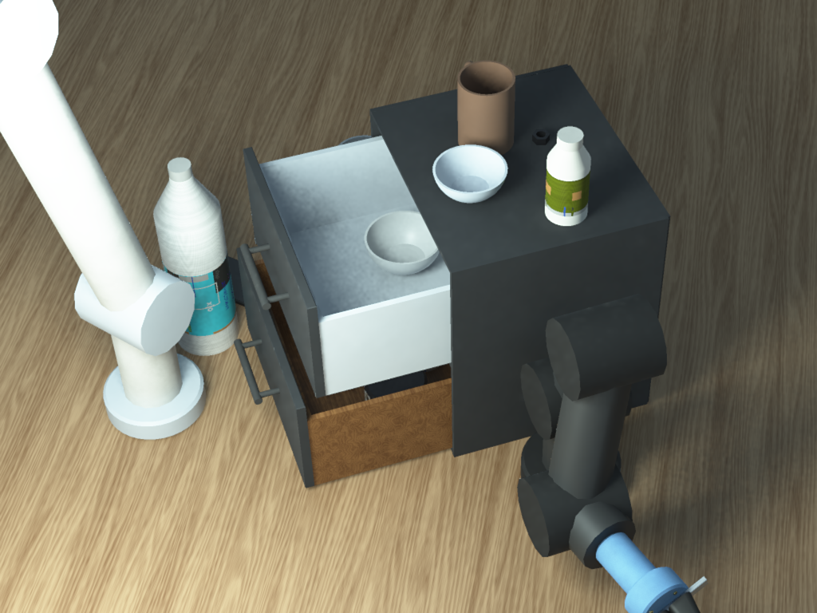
(1) Of the mug @ (486, 105) and the point at (783, 114), is the latter farther from the camera? Return a boolean.
Solution: True
(2) depth from camera for the point at (670, 284)
Use a full sentence.
Solution: Seen from the camera, the point at (670, 284) lies at a depth of 2.32 meters.
(3) Estimate how far from the lens the point at (49, 551) is. Use a full sentence.
Solution: The estimated depth of the point at (49, 551) from the camera is 2.03 meters.
(4) Estimate depth: the bottle @ (197, 258). Use a full sentence.
Solution: By my estimate, the bottle @ (197, 258) is 2.12 meters from the camera.
(5) does the camera sit more than 3 meters from the bowl @ (470, 172)
Return a boolean.
Solution: False
